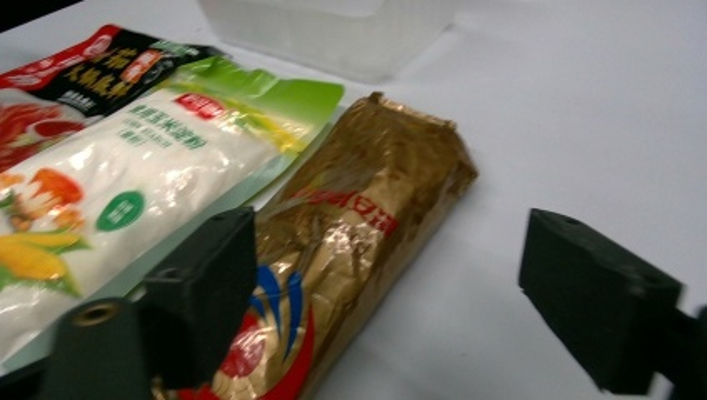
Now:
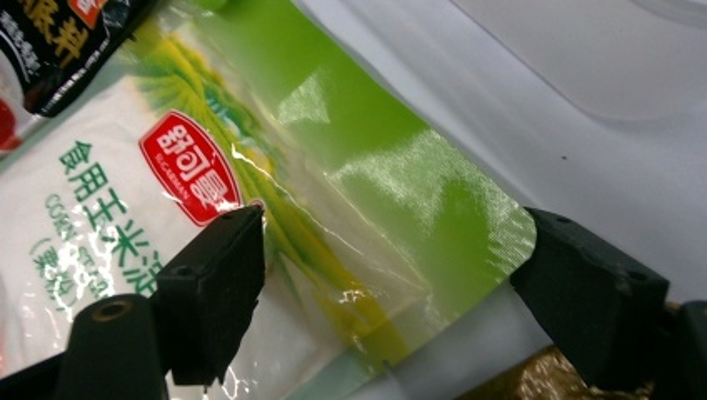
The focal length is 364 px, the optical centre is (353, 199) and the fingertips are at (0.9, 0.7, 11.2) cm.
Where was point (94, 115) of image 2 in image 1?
[146, 99]
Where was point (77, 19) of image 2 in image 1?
[125, 81]
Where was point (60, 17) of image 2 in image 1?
[114, 82]
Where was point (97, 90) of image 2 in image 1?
[146, 94]
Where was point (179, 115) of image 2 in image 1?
[192, 93]
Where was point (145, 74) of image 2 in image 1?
[172, 88]
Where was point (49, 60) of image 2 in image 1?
[102, 100]
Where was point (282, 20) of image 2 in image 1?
[235, 75]
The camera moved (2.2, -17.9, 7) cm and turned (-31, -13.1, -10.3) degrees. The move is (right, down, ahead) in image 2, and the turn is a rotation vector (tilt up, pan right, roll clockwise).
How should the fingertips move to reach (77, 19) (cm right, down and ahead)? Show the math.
Match in image 1: (125, 81)
Lens distortion: small
Corrected for the turn = (125, 81) rotated by (31, 13.1, 10.3) degrees = (209, -230)
Parallax in y = -230 - 19 = -249 px
Pixels from centre = -230 - 199 = -429 px
Depth = (focal length · move down - pixels from centre · move ahead) / parallax = (364 · (-17.9) - (-429) · 7) / (-249) = (-6515.6 - (-3003)) / (-249) = -3512.6 / (-249) = 14.1 cm
Right of the camera ≈ -10.8 cm
Down from the camera ≈ -7.1 cm
From the fingertips = (right, down, depth) - fingertips = (-10.8, -7.1, 14.1) - (0.9, 0.7, 11.2) = (-11.7, -7.8, 2.9) cm
Between the fingers? no
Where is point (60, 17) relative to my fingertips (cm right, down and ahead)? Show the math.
Match in image 1: (114, 82)
Lens distortion: small
Corrected for the turn = (114, 82) rotated by (31, 13.1, 10.3) degrees = (196, -229)
Parallax in y = -229 - 17 = -246 px
Pixels from centre = -229 - 199 = -428 px
Depth = (focal length · move down - pixels from centre · move ahead) / parallax = (364 · (-17.9) - (-428) · 7) / (-246) = (-6515.6 - (-2996)) / (-246) = -3519.6 / (-246) = 14.3 cm
Right of the camera = (x - centre x) · depth / focal length = (60 - 353) · 14.3 / 364 = -11.5 cm
Down from the camera = (y - centre y) · depth / focal length = (17 - 199) · 14.3 / 364 = -7.1 cm
From the fingertips = (right, down, depth) - fingertips = (-11.5, -7.1, 14.3) - (0.9, 0.7, 11.2) = (-12.4, -7.8, 3.1) cm
Between the fingers? no
